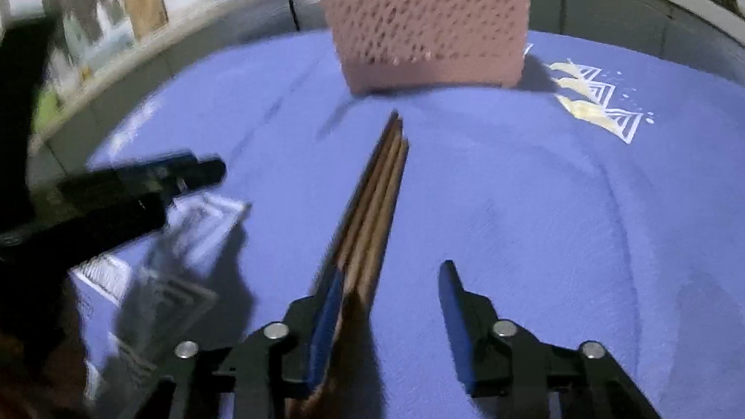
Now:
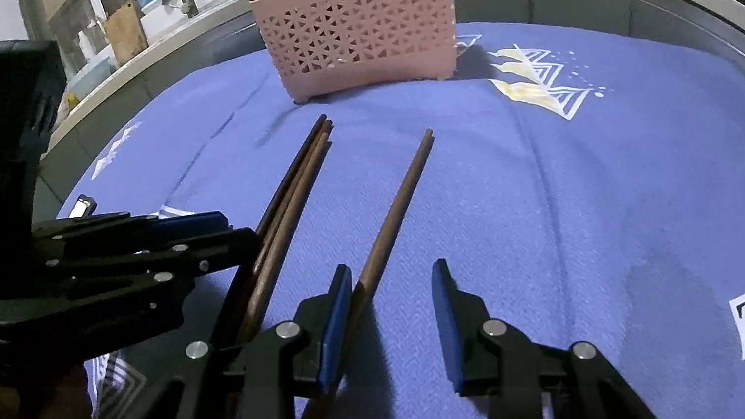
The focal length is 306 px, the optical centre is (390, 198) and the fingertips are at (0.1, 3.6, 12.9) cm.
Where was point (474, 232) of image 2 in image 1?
[555, 248]
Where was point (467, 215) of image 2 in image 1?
[544, 230]
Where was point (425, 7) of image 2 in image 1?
[503, 15]
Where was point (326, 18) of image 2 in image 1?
[399, 12]
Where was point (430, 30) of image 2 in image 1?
[504, 39]
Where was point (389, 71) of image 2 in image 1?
[456, 73]
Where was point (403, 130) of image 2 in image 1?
[477, 138]
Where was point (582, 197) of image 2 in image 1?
[645, 220]
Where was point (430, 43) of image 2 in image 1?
[502, 51]
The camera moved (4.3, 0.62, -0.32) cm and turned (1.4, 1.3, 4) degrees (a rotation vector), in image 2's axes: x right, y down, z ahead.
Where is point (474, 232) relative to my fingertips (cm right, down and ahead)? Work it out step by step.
Match in image 1: (555, 248)
Lens distortion: too large to triangulate
Depth by eye ≈ 14.0 cm
Right of the camera ≈ 4.0 cm
Down from the camera ≈ 1.6 cm
From the fingertips = (right, down, depth) - fingertips = (4.0, 1.6, 14.0) - (0.1, 3.6, 12.9) = (3.9, -2.0, 1.1) cm
Between the fingers? no
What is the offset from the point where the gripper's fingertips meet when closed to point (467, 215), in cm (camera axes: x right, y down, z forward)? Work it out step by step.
Match in image 1: (544, 230)
Lens distortion: too large to triangulate
Depth by eye ≈ 14.7 cm
Right of the camera = (x - centre x) · depth / focal length = (467 - 390) · 14.7 / 306 = 3.7 cm
Down from the camera = (y - centre y) · depth / focal length = (215 - 198) · 14.7 / 306 = 0.8 cm
From the fingertips = (right, down, depth) - fingertips = (3.7, 0.8, 14.7) - (0.1, 3.6, 12.9) = (3.6, -2.8, 1.8) cm
Between the fingers? no
